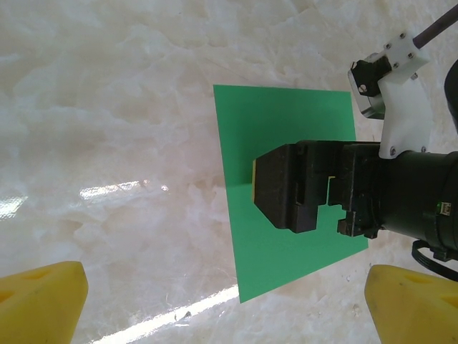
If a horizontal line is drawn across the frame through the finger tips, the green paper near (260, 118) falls above it.
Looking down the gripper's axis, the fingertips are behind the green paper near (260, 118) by 19.0 cm.
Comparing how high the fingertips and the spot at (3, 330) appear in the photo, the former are higher.
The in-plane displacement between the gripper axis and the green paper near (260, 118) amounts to 3.1 cm right and 0.3 cm up.
